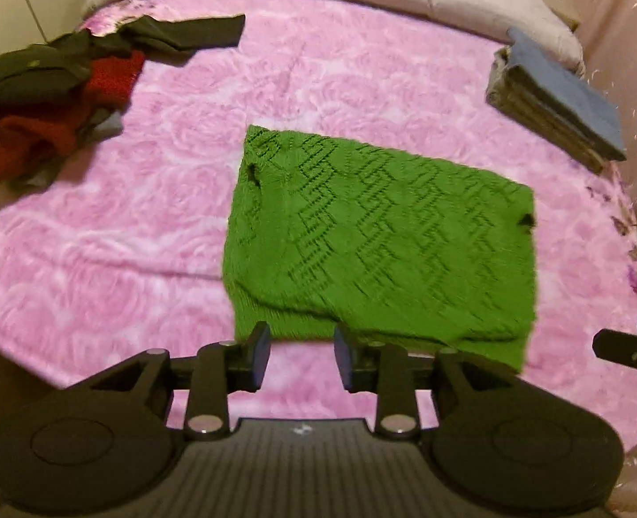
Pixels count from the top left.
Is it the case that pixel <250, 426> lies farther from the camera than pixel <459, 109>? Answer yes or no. no
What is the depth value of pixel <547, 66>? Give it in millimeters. 503mm
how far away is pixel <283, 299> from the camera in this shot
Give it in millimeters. 327mm
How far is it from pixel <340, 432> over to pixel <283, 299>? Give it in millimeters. 270mm
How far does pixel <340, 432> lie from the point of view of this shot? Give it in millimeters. 61mm
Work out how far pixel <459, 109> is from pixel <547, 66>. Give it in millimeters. 284mm
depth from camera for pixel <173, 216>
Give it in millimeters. 388mm
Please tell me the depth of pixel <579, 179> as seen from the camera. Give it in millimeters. 483mm
